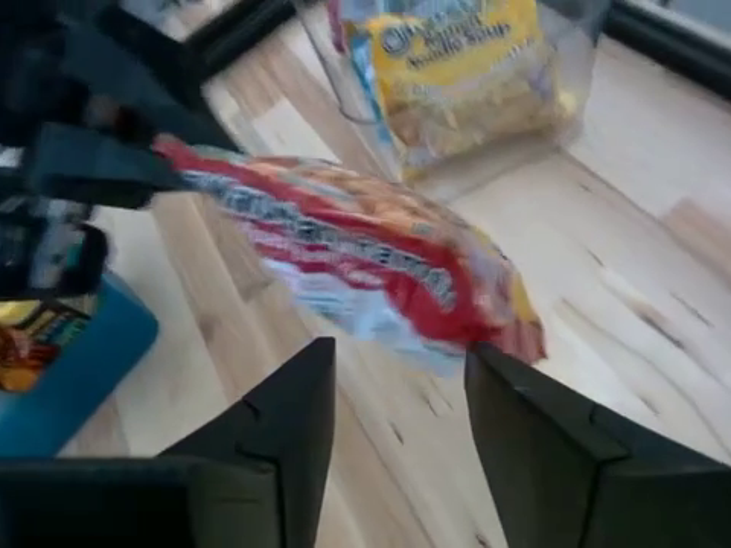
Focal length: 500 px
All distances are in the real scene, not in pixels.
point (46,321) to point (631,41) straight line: 48 cm
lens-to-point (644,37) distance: 37 cm
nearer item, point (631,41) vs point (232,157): point (232,157)
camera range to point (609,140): 35 cm
